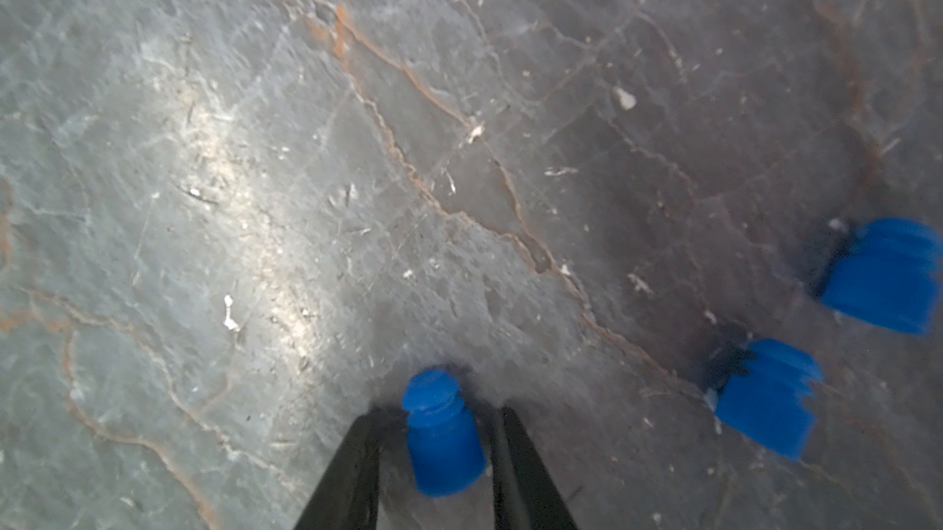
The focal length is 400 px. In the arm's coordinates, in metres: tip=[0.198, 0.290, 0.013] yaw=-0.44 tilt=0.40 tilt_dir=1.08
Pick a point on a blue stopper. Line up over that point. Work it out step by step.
Blue stopper: at (442, 441)
Spot straight below the gripper: (433, 447)
Error right in the picture ~ 0.001 m
Error up in the picture ~ 0.004 m
Picture right, in the arm's axes = (cos(yaw), sin(yaw)) = (cos(-0.44), sin(-0.44)) = (0.905, -0.426)
Picture up, in the arm's axes = (-sin(yaw), cos(yaw)) = (0.426, 0.905)
Move = error right * picture right + error up * picture up = 0.001 * (0.905, -0.426) + 0.004 * (0.426, 0.905) = (0.003, 0.003) m
Goal = tip + move = (0.198, 0.290) + (0.003, 0.003) = (0.201, 0.293) m
Length of the move = sqrt(0.003**2 + 0.003**2) = 0.004 m
Lined up already (within 0.02 m)? 0.004 < 0.02, so yes
